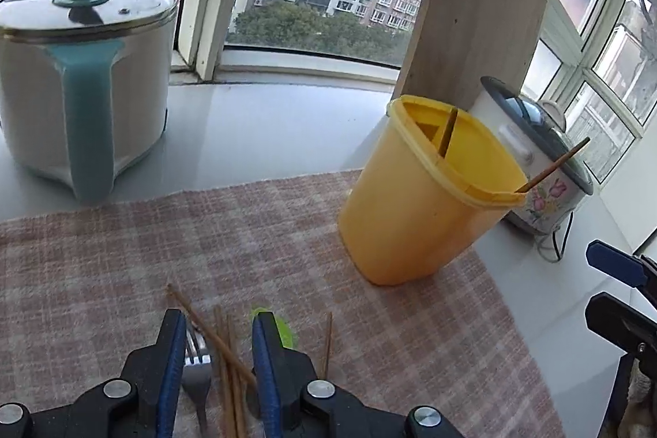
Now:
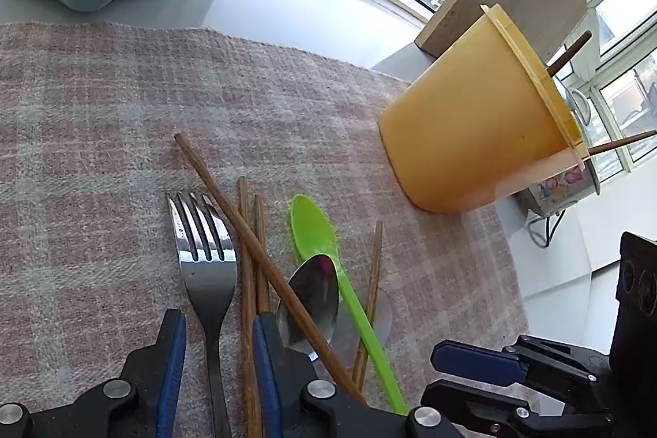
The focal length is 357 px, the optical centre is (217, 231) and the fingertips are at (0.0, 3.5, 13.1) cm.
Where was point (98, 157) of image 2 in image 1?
[121, 308]
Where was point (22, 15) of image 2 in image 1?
[53, 205]
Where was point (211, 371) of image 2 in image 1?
[203, 429]
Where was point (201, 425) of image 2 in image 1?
out of view
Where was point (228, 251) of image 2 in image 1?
[205, 356]
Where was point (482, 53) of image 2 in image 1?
[392, 152]
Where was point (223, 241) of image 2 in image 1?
[202, 350]
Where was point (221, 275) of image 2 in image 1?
[200, 373]
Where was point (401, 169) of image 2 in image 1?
[358, 258]
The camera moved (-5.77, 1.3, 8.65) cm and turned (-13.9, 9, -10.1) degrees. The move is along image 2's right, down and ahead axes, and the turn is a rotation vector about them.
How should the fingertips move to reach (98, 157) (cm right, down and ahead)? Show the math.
Match in image 1: (121, 308)
Lens distortion: small
Corrected for the turn = (121, 308) rotated by (13.9, -9, 10.1) degrees = (55, 199)
Shift in x = 55 - 98 = -43 px
Pixels from centre = 55 - 217 = -162 px
Depth = (focal length * move right - pixels from centre * move ahead) / shift = (357 * (-5.77) - (-162) * 8.65) / (-43) = (-2059.89 - (-1401.3)) / (-43) = -658.59 / (-43) = 15.3 cm
Right of the camera ~ -5.4 cm
Down from the camera ~ -3.4 cm
Offset = (right, down, depth) - fingertips = (-5.4, -3.4, 15.3) - (0.0, 3.5, 13.1) = (-5.4, -6.9, 2.2) cm
Between the fingers? no
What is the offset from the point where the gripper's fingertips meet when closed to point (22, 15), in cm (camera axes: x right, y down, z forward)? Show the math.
Match in image 1: (53, 205)
Lens distortion: too large to triangulate
Estimated depth ~ 16.1 cm
Right of the camera ~ -11.7 cm
Down from the camera ~ -13.0 cm
Offset = (right, down, depth) - fingertips = (-11.7, -13.0, 16.1) - (0.0, 3.5, 13.1) = (-11.7, -16.5, 3.0) cm
Between the fingers? no
